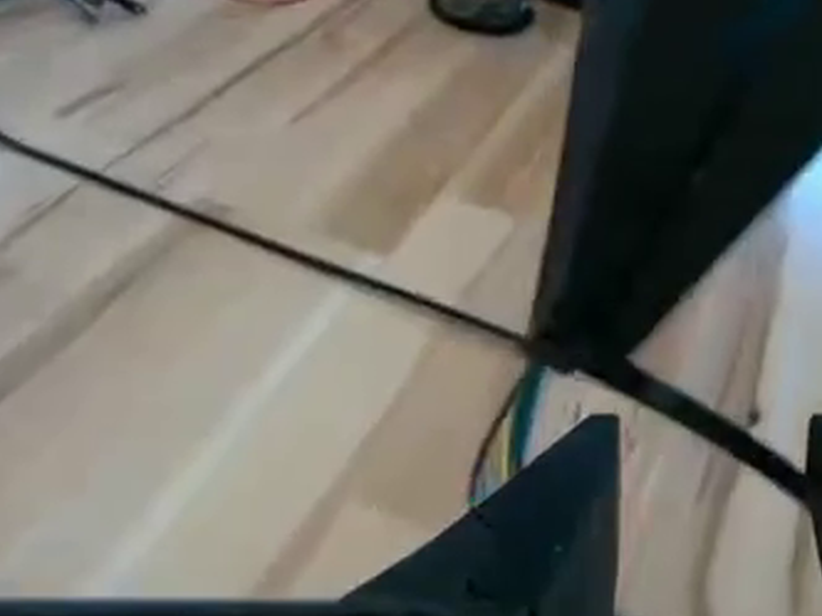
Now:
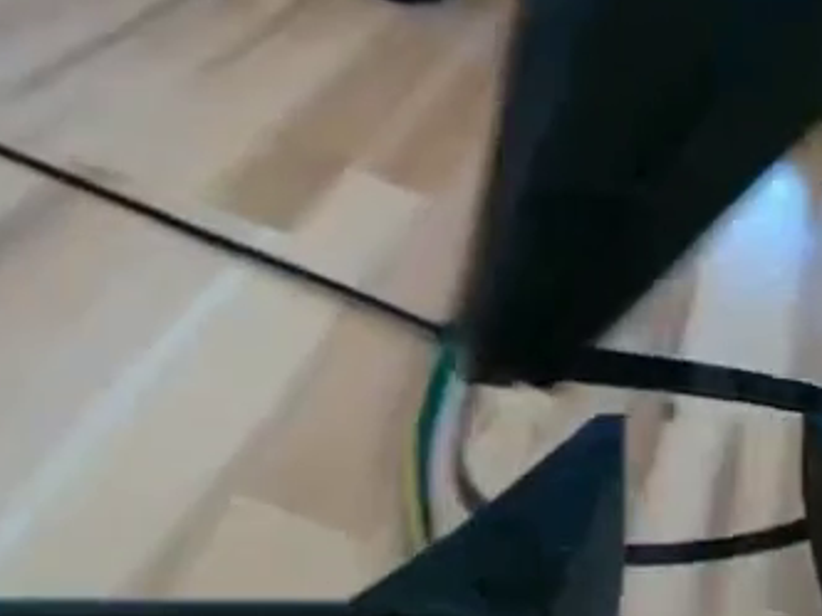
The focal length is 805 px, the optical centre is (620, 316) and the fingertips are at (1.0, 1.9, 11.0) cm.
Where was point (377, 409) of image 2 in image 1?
[475, 418]
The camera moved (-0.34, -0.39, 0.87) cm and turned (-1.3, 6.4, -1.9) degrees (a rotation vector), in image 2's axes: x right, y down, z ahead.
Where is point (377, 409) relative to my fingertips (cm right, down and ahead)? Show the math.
In image 1: (475, 418)
Lens distortion: small
With the camera's turn undone = (475, 418) rotated by (1.3, -6.4, 1.9) degrees = (377, 396)
Parallax in y = 396 - 409 = -13 px
Pixels from centre = 396 - 316 = 80 px
Depth = (focal length * move down - pixels from centre * move ahead) / parallax = (805 * (-0.39) - 80 * 0.87) / (-13) = (-313.95 - 69.6) / (-13) = -383.55 / (-13) = 29.5 cm
Right of the camera = (x - centre x) * depth / focal length = (377 - 620) * 29.5 / 805 = -8.9 cm
Down from the camera = (y - centre y) * depth / focal length = (409 - 316) * 29.5 / 805 = 3.4 cm
Offset = (right, down, depth) - fingertips = (-8.9, 3.4, 29.5) - (1.0, 1.9, 11.0) = (-9.9, 1.5, 18.5) cm
Between the fingers? no
